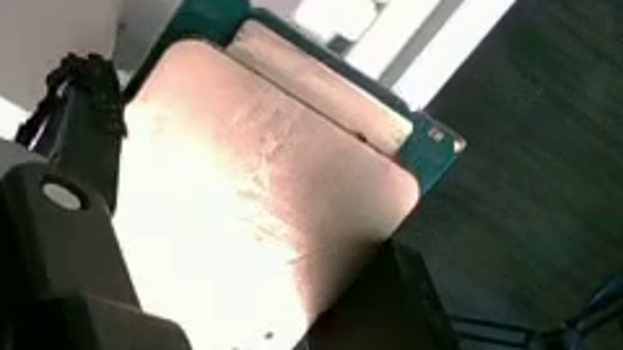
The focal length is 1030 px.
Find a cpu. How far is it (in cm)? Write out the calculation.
Location: (255, 198)
Opposite edges: (124, 113), (356, 266)
Size in the image = √((356 − 124)² + (266 − 113)²) = 278 px
Actual size ≈ 4.2 cm
Depth = focal length × actual size / size in the image = 1030 × 4.2 / 278 = 15.6 cm
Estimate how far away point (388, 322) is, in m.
0.145
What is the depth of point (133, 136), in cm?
14.3
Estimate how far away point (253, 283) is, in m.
0.156
